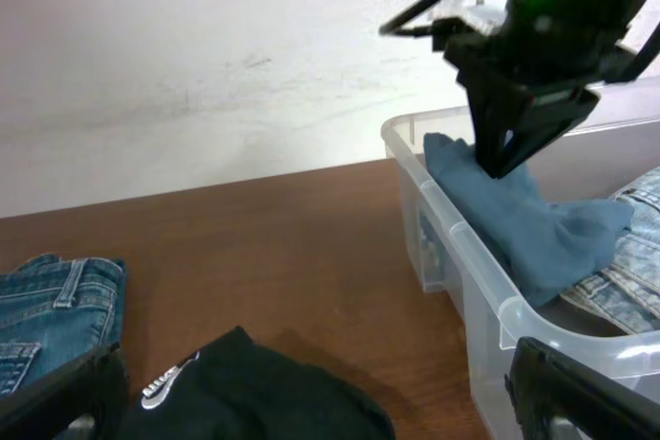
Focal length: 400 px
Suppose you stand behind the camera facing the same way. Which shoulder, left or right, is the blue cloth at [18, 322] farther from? Right.
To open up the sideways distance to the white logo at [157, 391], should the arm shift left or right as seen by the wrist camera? Right.
